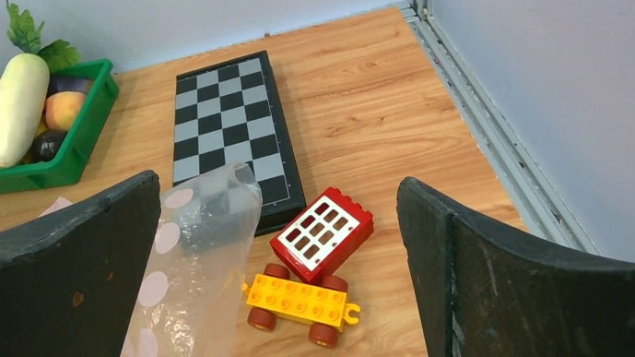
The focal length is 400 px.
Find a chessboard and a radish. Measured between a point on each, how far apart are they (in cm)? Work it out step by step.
Chessboard: at (229, 121), depth ≈ 56.2 cm
Radish: at (21, 89), depth ≈ 57.9 cm
Difference in the image plane ≈ 31.5 cm
Depth difference = 57.9 - 56.2 = 1.7 cm
Distance = sqrt(difference in the image plane^2 + depth difference^2) = sqrt(31.5^2 + 1.7^2) = 31.5 cm
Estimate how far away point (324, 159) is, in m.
0.531
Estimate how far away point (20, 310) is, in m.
0.073
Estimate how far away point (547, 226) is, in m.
0.424
